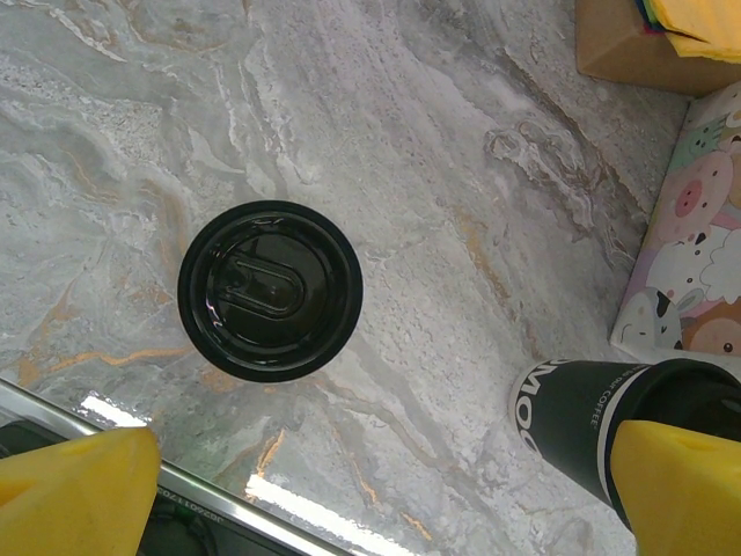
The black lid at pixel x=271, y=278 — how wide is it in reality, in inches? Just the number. 3.5
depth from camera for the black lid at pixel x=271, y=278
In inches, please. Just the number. 9.5
